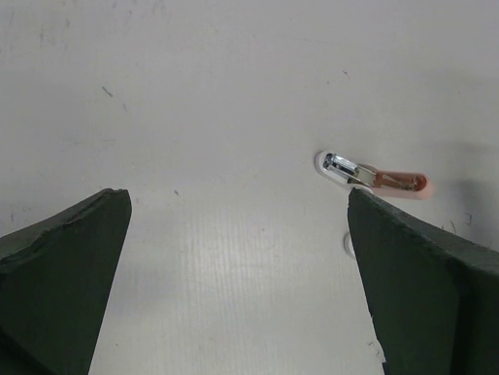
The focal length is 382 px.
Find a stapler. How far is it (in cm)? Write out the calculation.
Location: (373, 175)
Opposite edges: (314, 163), (429, 192)
Size in the image = sqrt((429 - 314)**2 + (192 - 163)**2) = 119 px
Actual size ~ 11.0 cm
Depth = focal length * actual size / size in the image = 382 * 11.0 / 119 = 35.3 cm
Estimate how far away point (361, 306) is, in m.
0.377
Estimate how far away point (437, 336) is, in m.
0.081
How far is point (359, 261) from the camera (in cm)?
13.4
